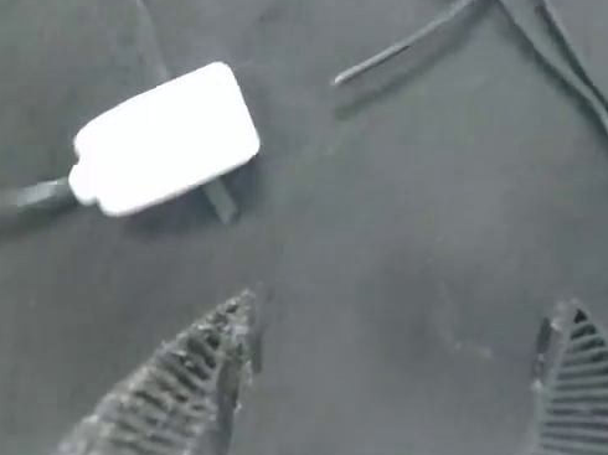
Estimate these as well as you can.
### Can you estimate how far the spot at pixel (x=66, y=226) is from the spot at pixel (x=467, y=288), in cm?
14.9

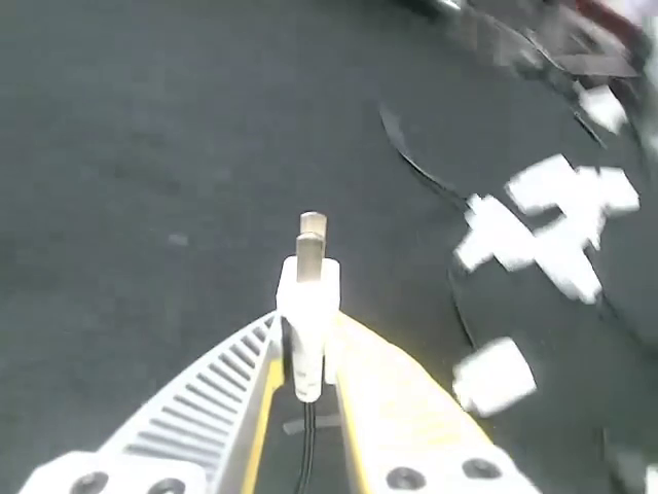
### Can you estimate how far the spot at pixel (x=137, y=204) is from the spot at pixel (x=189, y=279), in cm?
6.9

